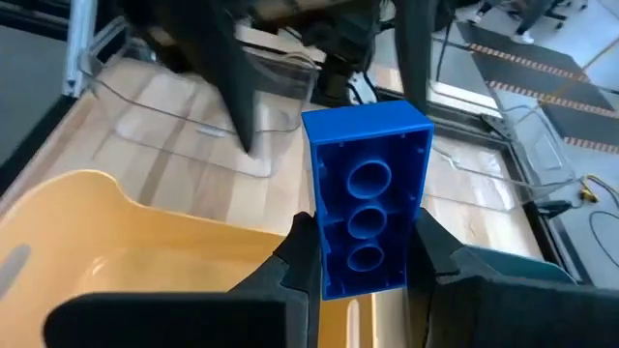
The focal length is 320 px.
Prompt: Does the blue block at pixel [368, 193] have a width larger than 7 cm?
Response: no

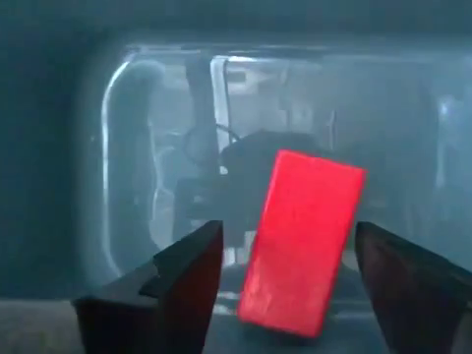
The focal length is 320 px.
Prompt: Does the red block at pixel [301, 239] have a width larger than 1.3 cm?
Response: yes

